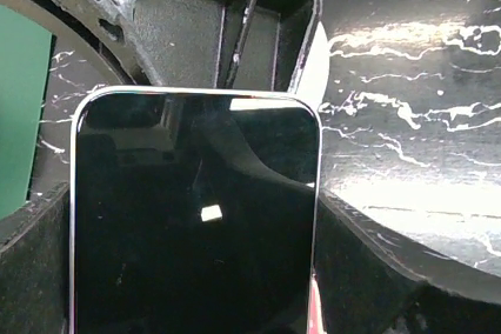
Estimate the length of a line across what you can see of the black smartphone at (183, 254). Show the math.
Actual size ≈ 6.9 cm
Opposite edges: (69, 252), (310, 257)
Size in pixels = sqrt((310 - 69)^2 + (257 - 252)^2) = 241 px
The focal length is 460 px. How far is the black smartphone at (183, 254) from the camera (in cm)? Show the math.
Depth = focal length * actual size / size in pixels = 460 * 6.9 / 241 = 13.2 cm
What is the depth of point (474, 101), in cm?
34.4
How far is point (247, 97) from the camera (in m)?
0.128
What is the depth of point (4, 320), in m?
0.085
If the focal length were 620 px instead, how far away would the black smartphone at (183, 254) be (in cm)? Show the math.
Depth = focal length * actual size / size in pixels = 620 * 6.9 / 241 = 17.8 cm
